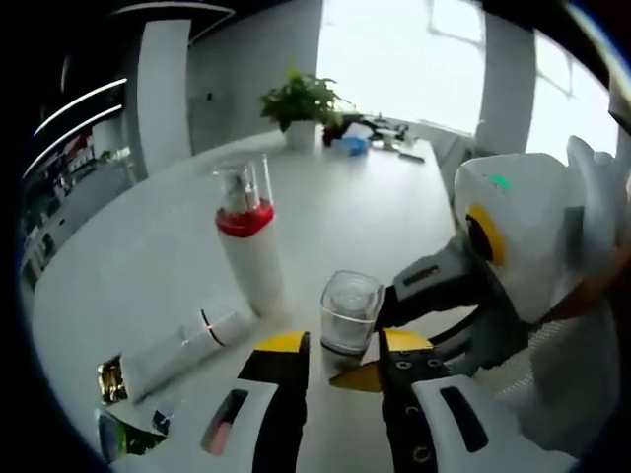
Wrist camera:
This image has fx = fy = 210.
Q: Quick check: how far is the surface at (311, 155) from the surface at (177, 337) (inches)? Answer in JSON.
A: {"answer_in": 28.9}
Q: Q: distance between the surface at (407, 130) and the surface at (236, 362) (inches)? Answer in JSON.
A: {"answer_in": 57.9}
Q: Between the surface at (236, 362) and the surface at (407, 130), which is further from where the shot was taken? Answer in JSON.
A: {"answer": "surface at (407, 130)"}
